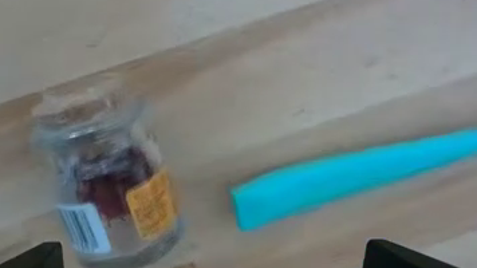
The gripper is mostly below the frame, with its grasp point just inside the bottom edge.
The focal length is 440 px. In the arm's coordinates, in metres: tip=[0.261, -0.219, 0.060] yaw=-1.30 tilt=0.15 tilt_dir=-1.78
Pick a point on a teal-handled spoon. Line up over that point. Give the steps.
Teal-handled spoon: pixel (359, 176)
Spot straight below the gripper: (177, 159)
Gap right in the picture: about 0.072 m
Gap up in the picture: about -0.006 m
Picture right, in the arm's axes = (cos(yaw), sin(yaw)) = (cos(-1.30), sin(-1.30)) = (0.267, -0.964)
Picture up, in the arm's axes = (-sin(yaw), cos(yaw)) = (0.964, 0.267)
Move = gap right * picture right + gap up * picture up = 0.072 * (0.267, -0.964) + (-0.006) * (0.964, 0.267) = (0.013, -0.071) m
New position = tip + move = (0.261, -0.219) + (0.013, -0.071) = (0.274, -0.290) m
Length of the move = sqrt(0.013^2 + (-0.071)^2) = 0.072 m
Lined up before the move (within 0.02 m)? 0.072 >= 0.02, so no
